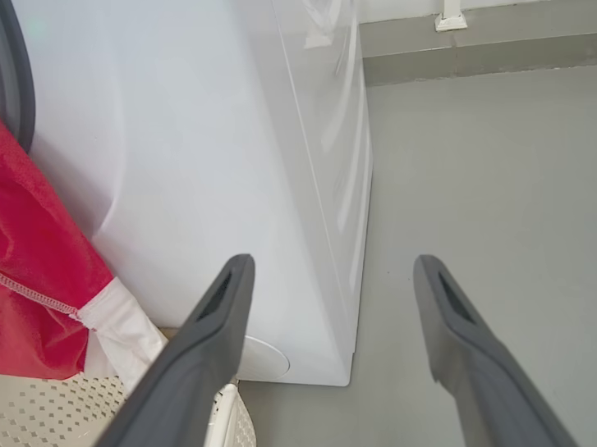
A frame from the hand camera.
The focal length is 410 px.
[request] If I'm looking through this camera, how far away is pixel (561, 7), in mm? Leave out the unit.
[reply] 833
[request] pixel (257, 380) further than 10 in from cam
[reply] Yes
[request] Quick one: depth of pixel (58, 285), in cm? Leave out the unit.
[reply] 26.8
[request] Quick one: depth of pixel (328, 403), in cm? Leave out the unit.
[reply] 41.3
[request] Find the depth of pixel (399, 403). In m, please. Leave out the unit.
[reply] 0.395
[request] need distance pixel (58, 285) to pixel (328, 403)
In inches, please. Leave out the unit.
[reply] 10.8
